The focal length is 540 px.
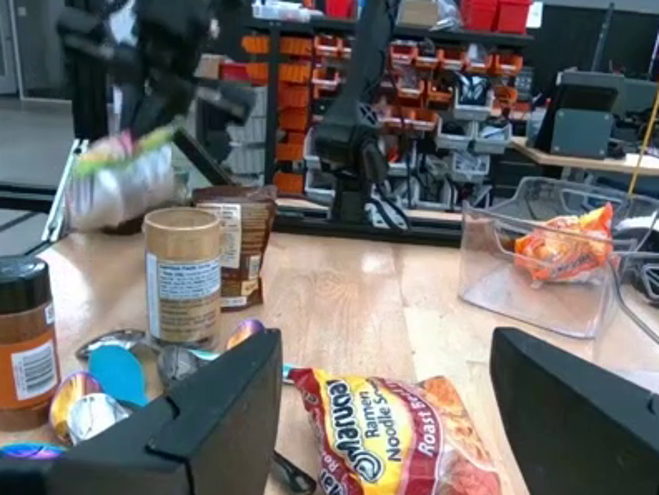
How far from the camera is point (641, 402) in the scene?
0.231 ft

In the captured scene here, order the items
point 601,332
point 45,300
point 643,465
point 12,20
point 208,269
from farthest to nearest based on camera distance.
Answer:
1. point 12,20
2. point 601,332
3. point 208,269
4. point 45,300
5. point 643,465

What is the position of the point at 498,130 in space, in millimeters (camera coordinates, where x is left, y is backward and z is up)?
(-878, -2795, 604)

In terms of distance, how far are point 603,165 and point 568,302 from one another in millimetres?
2177

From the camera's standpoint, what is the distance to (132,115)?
482mm

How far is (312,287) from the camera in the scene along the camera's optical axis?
59.5cm

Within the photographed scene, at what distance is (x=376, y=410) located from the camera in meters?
0.312

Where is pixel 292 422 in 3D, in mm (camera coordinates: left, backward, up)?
(26, -370, -121)

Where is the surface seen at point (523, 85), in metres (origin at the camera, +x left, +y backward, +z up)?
(-1.136, -3.147, 0.944)

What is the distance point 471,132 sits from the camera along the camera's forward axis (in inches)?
110.42

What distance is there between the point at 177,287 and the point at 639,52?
14.203ft

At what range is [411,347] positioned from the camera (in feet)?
1.581

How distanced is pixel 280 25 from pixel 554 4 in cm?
210.3

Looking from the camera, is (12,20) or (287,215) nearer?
(287,215)

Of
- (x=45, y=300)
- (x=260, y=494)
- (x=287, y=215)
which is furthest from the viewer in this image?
(x=287, y=215)

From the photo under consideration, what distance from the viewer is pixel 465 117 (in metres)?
2.835

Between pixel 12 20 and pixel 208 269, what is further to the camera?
pixel 12 20

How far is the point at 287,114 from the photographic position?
2.976m

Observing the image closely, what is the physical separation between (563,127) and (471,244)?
2176 millimetres

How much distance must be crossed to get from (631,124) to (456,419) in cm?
307.1

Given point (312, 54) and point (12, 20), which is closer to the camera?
point (312, 54)

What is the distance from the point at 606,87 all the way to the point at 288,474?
8.641ft

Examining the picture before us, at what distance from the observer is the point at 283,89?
9.627 feet
